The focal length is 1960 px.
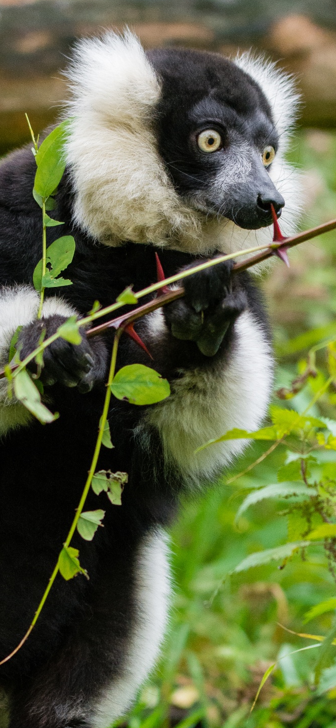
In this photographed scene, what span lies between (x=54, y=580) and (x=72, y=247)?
1.77 meters

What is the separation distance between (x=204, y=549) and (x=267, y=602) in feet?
3.38

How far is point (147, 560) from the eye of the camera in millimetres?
7348

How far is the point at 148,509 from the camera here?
23.2 ft

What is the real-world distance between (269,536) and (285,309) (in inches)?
156

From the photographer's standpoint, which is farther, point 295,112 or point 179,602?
point 179,602

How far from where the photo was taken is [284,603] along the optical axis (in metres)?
10.9

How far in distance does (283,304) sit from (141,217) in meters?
7.88

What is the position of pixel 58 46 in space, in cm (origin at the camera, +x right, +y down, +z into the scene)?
(-71, -204, 1267)

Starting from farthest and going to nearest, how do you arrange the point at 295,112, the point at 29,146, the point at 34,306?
the point at 295,112 > the point at 29,146 > the point at 34,306

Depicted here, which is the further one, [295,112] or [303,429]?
[295,112]

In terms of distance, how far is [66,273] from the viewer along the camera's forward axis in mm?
6596

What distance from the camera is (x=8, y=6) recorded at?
41.7 feet

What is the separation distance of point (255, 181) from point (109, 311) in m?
1.68

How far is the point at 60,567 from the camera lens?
512 cm

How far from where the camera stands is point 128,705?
24.3ft

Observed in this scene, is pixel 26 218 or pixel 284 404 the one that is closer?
pixel 26 218

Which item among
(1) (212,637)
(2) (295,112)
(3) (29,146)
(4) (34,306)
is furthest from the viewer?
(1) (212,637)

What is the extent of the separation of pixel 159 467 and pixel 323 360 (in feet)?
21.7

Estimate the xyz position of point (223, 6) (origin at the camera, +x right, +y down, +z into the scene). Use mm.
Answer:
(368, -2377, 13102)

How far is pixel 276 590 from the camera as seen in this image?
10718 millimetres

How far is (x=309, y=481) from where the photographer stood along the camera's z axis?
662cm

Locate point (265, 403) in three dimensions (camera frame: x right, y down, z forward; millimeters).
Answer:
(355, 146, 7169)
